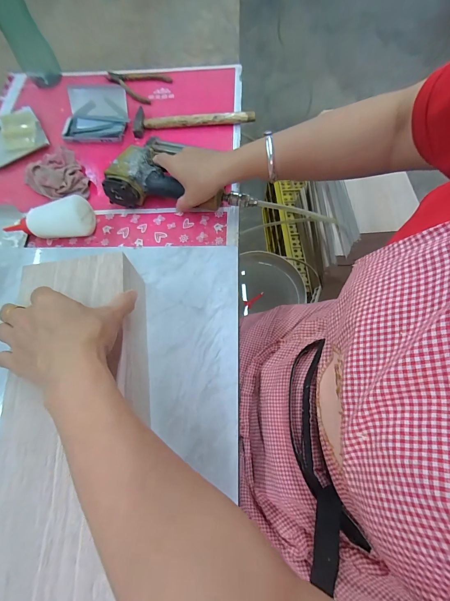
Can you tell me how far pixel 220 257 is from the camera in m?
0.445

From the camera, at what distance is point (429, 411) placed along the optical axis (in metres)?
0.150

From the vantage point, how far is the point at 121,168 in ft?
1.520

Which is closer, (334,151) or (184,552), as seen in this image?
(184,552)

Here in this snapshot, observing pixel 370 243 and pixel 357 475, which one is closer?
pixel 357 475

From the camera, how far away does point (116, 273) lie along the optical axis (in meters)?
0.336

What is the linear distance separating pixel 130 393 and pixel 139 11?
3.552 ft

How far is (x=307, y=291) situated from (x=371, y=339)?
67.7 cm

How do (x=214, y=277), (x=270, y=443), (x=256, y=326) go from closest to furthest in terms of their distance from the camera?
(x=270, y=443) < (x=214, y=277) < (x=256, y=326)

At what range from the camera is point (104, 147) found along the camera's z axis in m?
0.574

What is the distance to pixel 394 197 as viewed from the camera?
0.483 metres

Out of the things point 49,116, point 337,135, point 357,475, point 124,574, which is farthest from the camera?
point 49,116

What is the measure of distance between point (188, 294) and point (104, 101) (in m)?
0.493

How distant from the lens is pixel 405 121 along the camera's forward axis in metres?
0.282

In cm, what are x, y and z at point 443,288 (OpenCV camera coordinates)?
(13.1, -0.7, 16.6)

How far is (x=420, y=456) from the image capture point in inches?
5.54

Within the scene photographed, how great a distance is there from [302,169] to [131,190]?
10.78 inches

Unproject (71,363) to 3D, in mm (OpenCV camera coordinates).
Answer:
(-115, 47, 208)

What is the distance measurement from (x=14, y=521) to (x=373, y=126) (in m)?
0.524

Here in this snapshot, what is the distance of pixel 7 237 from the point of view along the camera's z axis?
0.503 metres

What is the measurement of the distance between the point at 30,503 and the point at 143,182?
0.440m

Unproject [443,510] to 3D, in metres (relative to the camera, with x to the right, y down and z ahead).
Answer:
(0.096, 0.093, 0.122)

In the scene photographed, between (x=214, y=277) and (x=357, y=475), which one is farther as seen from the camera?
(x=214, y=277)
